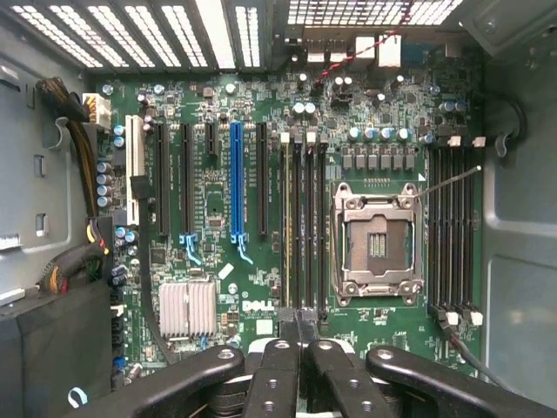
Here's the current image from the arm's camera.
- I wonder if point (87,136) is further away from the camera than point (506,402). Reply YES or NO.
- YES
- Let me know the depth of the bare CPU socket at (376,240).
- 0.285 metres
- Looking at this photo, is point (293,108) or point (90,251) farther from where the picture was taken?
- point (293,108)
- Find the distance between point (26,49) and the camera.
- 0.209 metres
- Compute the depth of point (44,173) in camera coordinates.
- 0.225 metres
- So how far away from us is point (34,268) in this picture?
- 0.214 metres
